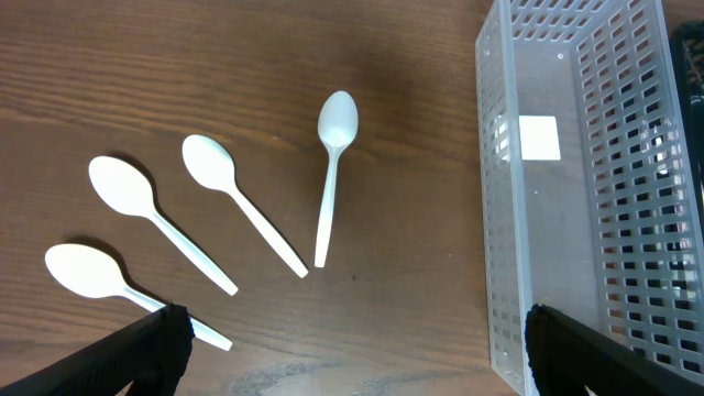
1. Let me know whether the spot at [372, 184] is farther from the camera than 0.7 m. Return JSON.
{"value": false}
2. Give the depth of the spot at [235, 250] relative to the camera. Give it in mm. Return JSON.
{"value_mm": 315}
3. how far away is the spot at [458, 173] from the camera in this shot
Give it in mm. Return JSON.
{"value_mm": 339}
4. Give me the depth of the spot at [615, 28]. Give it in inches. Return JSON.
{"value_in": 12.2}
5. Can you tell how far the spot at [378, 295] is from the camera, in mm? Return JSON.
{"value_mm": 314}
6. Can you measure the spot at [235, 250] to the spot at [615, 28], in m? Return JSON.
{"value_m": 0.386}
